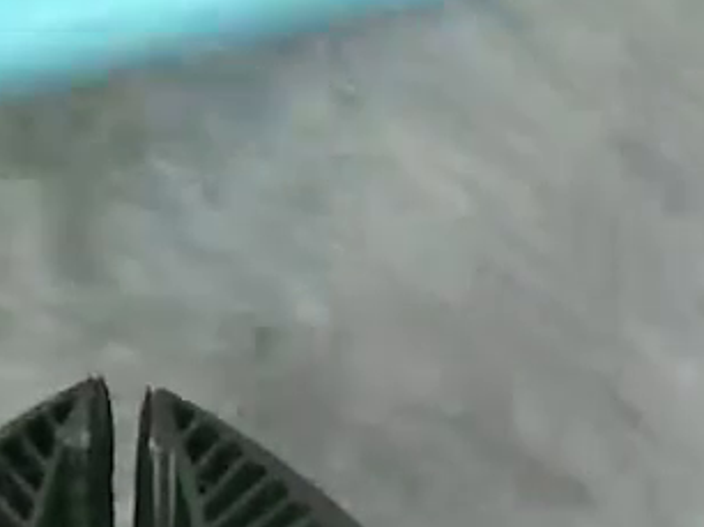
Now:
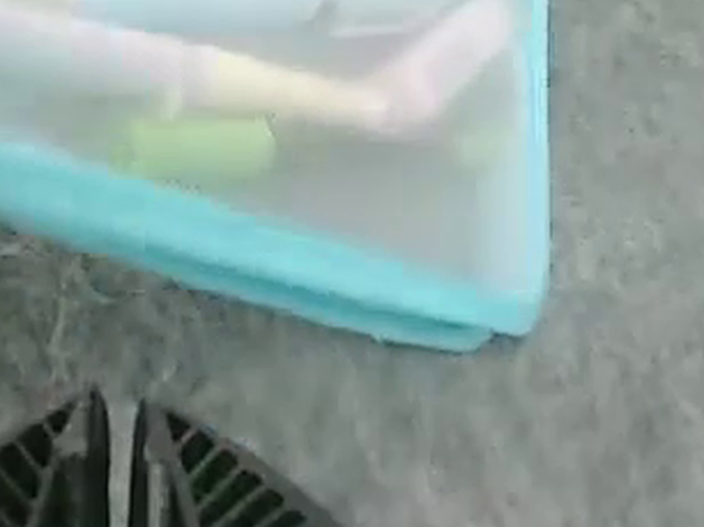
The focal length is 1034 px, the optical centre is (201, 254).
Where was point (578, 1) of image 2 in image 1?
out of view
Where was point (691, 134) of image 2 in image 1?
out of view
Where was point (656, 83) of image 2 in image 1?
out of view
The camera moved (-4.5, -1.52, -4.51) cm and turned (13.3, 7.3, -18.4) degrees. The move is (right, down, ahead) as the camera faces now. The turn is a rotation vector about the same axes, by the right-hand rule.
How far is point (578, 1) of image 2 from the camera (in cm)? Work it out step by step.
Match in image 1: out of view, so can't triangulate
Estimated depth ≈ 32.5 cm
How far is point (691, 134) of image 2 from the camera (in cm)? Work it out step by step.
Match in image 1: out of view, so can't triangulate
Estimated depth ≈ 32.3 cm
